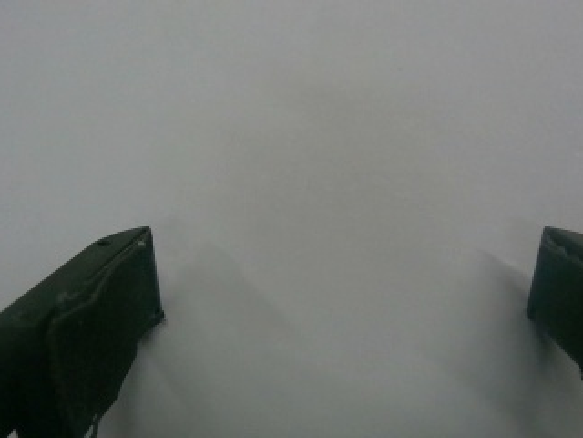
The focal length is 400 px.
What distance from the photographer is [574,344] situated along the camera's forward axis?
7.4 centimetres

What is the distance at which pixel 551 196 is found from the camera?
0.124 metres

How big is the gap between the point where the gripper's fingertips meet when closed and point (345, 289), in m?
0.014

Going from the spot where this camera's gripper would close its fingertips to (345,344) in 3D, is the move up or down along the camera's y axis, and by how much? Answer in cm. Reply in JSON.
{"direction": "down", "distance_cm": 2.7}

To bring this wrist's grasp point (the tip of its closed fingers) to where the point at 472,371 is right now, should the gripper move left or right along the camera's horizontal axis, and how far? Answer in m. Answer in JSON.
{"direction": "right", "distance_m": 0.034}

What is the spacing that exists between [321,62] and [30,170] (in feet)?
0.350

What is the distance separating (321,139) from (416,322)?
66 mm

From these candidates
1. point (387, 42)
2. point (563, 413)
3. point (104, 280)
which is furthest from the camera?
point (387, 42)

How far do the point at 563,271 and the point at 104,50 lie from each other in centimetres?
16.5

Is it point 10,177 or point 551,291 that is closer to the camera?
point 551,291

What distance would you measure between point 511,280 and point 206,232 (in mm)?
92

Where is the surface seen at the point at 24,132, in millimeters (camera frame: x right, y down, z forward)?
(-91, -30, 139)

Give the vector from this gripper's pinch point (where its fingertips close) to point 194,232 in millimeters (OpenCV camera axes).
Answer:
(-43, -2, 10)

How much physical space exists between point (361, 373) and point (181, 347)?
48 millimetres

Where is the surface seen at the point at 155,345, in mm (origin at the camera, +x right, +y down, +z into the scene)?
(-34, 32, 100)

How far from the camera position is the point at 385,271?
11.5 centimetres

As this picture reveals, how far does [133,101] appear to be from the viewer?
0.143 metres

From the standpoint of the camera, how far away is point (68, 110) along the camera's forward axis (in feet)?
0.468

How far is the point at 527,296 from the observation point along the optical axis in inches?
4.41

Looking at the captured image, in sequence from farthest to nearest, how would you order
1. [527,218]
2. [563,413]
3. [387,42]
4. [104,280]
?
1. [387,42]
2. [527,218]
3. [563,413]
4. [104,280]

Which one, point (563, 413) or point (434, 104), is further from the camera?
point (434, 104)

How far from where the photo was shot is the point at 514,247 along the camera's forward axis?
0.386 ft

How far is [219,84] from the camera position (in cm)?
14.5

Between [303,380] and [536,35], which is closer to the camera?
[303,380]

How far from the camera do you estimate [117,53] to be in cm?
15.2

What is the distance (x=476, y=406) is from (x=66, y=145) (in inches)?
5.85

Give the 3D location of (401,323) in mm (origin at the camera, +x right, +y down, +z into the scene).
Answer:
(30, 29, 108)
